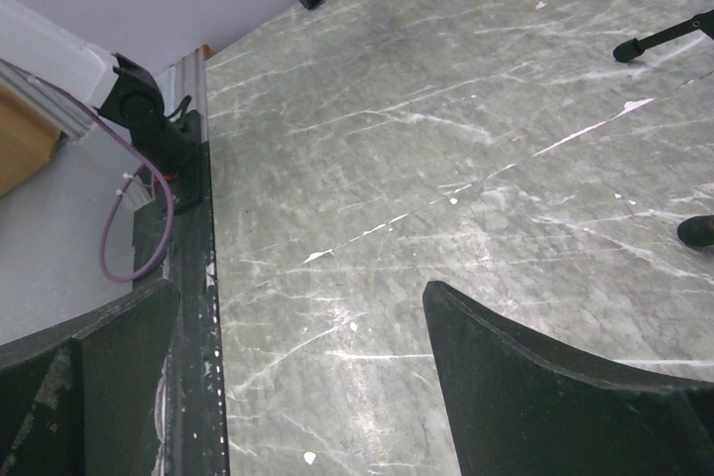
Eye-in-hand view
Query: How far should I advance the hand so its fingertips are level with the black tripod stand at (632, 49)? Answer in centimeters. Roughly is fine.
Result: ~28 cm
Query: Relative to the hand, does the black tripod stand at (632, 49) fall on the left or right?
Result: right
